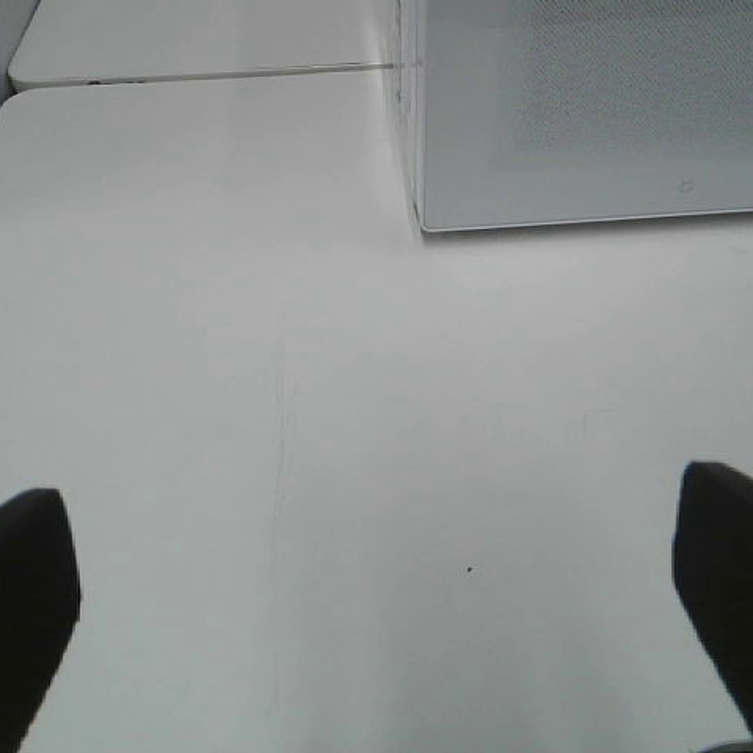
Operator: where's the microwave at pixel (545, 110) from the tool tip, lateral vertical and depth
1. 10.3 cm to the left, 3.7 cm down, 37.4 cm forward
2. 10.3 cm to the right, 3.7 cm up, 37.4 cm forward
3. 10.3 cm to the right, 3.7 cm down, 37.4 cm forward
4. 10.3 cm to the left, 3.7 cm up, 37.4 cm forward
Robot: 2
